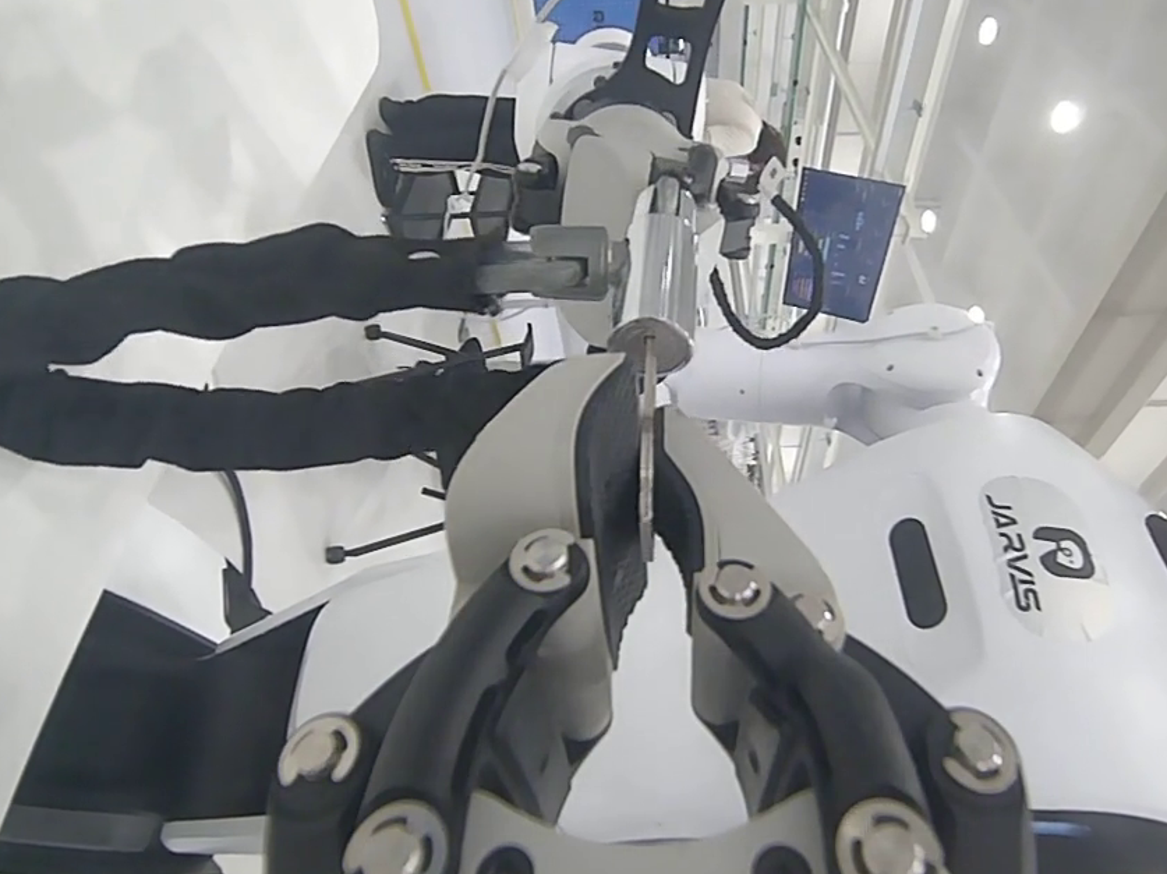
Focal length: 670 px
1. need width of the metal cylinder
(in cm) Answer in a sentence.
The width across the metal cylinder works out to 1.6 cm.
2. Tell me how far into the scene the metal cylinder sits, measured from the camera. (in cm) Answer in a sentence.
Along the camera's viewing axis, the metal cylinder is 14.1 cm out.
